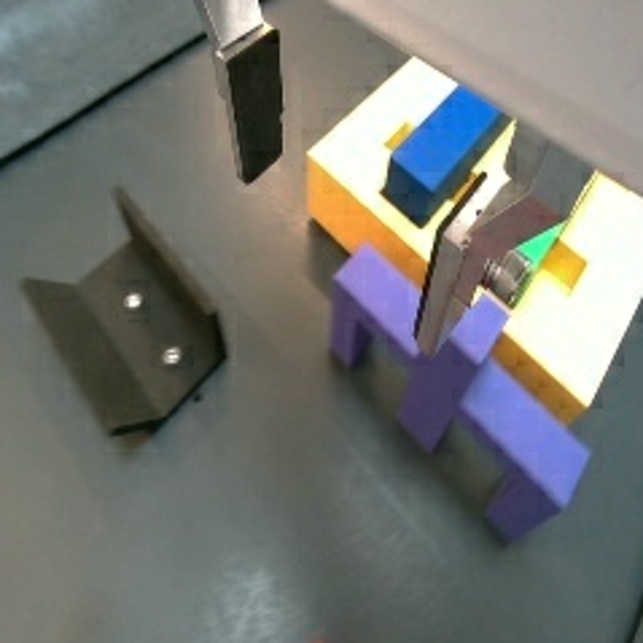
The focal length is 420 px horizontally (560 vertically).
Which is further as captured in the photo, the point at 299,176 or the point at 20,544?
the point at 299,176

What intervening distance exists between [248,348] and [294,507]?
9.5cm

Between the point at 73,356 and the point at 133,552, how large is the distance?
0.332ft

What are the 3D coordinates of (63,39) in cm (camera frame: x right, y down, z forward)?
(-25.1, -20.6, 40.1)

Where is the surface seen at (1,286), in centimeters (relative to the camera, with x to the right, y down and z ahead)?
(-25.7, -2.1, 33.0)

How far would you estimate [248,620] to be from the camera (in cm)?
24.2

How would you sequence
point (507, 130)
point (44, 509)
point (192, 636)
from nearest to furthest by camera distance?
point (192, 636) < point (44, 509) < point (507, 130)

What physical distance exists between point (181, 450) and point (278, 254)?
0.465 ft

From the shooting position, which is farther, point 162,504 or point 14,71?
point 14,71

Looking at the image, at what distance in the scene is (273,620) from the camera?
24.3cm

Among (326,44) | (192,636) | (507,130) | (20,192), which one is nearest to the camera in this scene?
(192,636)

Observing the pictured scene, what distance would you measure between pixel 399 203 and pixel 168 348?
186 mm

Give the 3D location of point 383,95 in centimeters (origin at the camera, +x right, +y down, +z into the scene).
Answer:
(5.2, -14.4, 35.6)

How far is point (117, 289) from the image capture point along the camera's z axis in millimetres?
325

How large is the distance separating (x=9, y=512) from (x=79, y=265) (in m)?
0.150

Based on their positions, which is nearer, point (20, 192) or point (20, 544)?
point (20, 544)

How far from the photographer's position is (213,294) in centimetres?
33.4

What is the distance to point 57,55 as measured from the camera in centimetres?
39.9

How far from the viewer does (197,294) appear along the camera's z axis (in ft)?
0.902

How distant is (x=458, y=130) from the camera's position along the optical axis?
0.986 feet

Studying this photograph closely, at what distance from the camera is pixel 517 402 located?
0.231m

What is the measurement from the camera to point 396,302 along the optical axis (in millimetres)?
255
